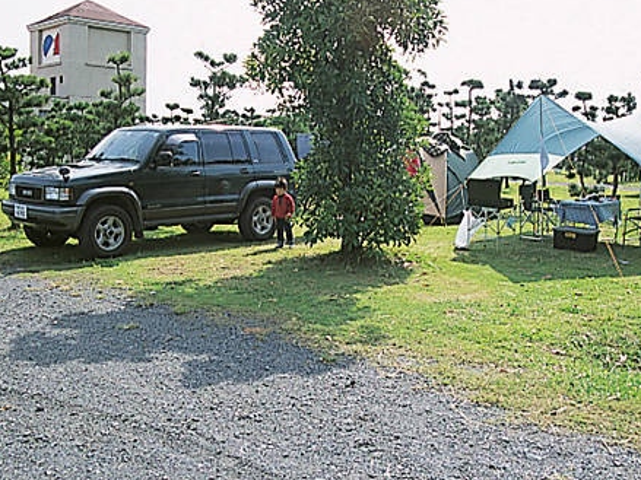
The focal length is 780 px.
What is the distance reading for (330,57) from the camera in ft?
32.3

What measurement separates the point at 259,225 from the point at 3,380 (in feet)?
25.1

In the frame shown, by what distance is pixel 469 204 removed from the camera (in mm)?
14640

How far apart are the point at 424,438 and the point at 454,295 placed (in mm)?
4256

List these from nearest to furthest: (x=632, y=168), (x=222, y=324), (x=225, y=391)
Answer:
(x=225, y=391)
(x=222, y=324)
(x=632, y=168)

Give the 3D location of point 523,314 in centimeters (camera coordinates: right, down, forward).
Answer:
(196, 72, 753)

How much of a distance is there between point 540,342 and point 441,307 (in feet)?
5.03

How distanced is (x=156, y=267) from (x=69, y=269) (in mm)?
1114

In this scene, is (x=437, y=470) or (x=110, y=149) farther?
(x=110, y=149)

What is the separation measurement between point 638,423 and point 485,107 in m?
31.3

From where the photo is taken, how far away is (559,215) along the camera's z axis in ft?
42.1

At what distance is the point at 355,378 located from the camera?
5480mm

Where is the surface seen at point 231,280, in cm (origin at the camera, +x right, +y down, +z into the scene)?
(-107, 49, 928)

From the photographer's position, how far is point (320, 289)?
8804 millimetres

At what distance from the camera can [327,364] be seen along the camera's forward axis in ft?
19.2

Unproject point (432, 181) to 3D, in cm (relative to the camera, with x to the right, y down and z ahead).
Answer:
(247, -129, 1706)

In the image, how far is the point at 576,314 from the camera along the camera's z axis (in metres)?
7.54

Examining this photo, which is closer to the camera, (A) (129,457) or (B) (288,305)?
(A) (129,457)

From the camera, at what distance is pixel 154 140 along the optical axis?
1151cm

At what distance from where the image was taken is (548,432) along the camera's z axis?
4.47m

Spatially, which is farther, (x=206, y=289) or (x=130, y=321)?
(x=206, y=289)

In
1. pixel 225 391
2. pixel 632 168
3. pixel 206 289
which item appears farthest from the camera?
pixel 632 168

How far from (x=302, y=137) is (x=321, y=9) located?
12475 mm
